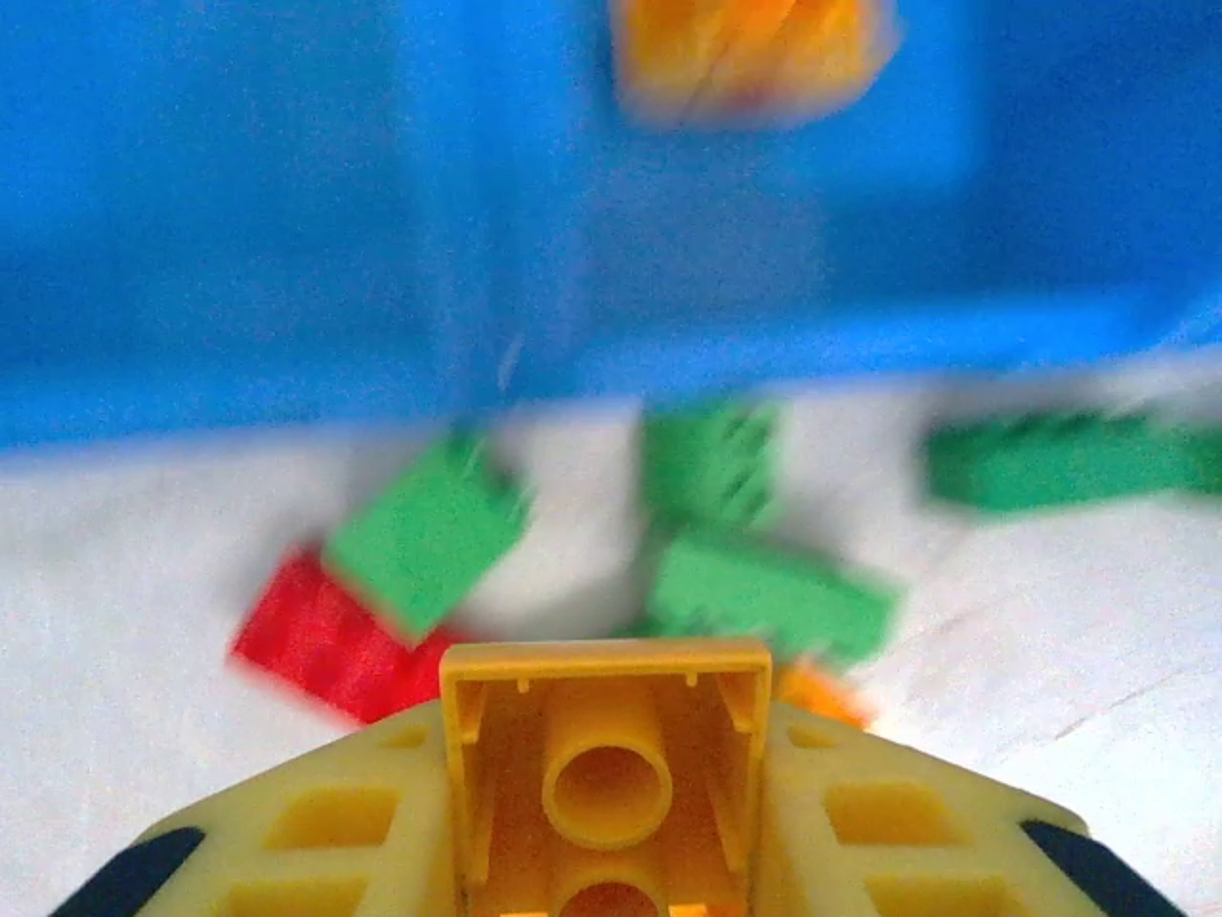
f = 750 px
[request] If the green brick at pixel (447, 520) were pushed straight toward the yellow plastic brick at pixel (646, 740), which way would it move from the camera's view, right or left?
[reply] right
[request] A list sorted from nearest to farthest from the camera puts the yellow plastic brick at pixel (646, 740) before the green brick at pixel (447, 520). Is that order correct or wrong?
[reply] correct
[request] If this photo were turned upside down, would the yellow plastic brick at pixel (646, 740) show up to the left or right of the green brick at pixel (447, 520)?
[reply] left
